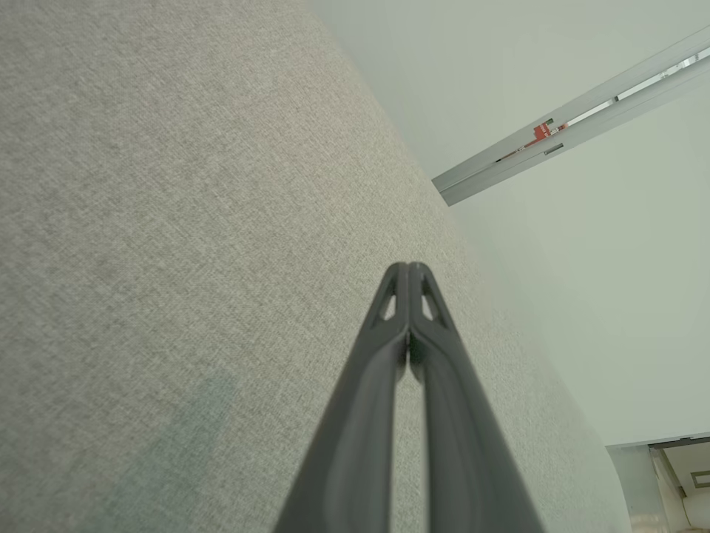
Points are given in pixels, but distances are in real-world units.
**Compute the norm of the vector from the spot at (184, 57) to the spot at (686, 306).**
Around 97.1 centimetres.

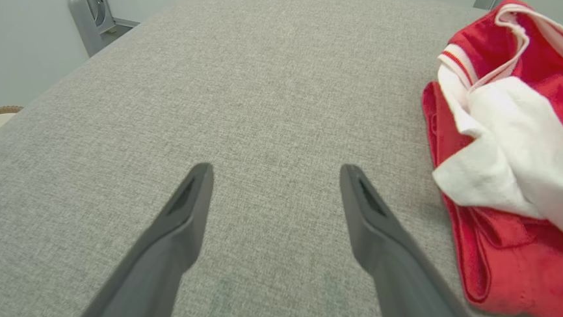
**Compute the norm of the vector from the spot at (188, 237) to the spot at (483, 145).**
Around 12.6 centimetres.

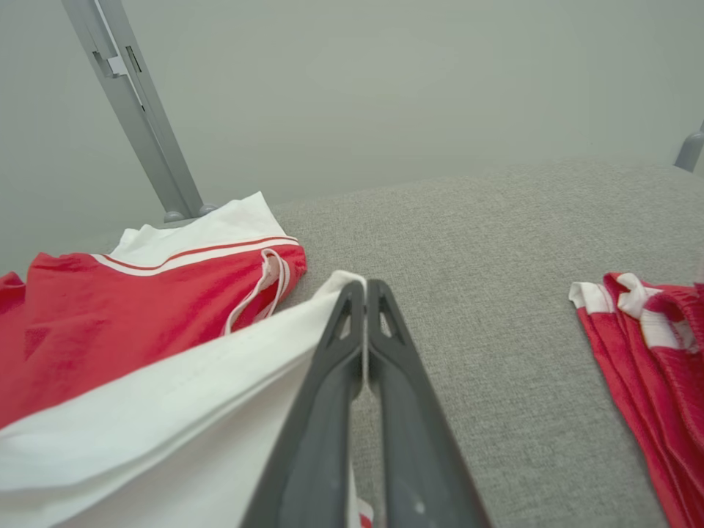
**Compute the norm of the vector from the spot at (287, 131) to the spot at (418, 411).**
Around 59.9 centimetres.

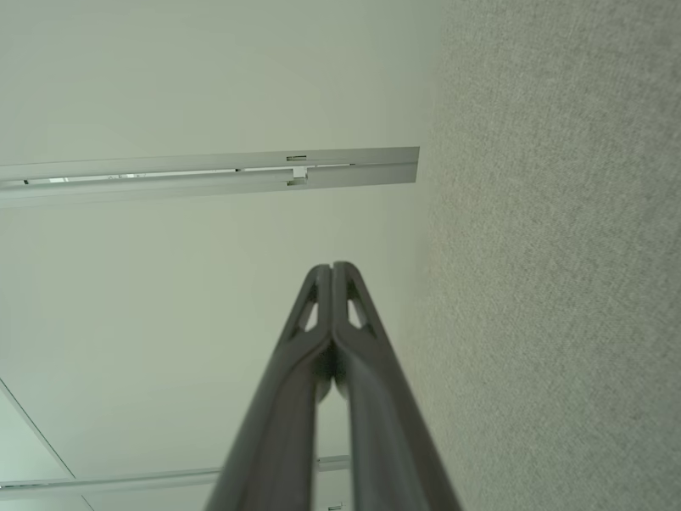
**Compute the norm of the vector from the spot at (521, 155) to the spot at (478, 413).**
Around 18.4 centimetres.

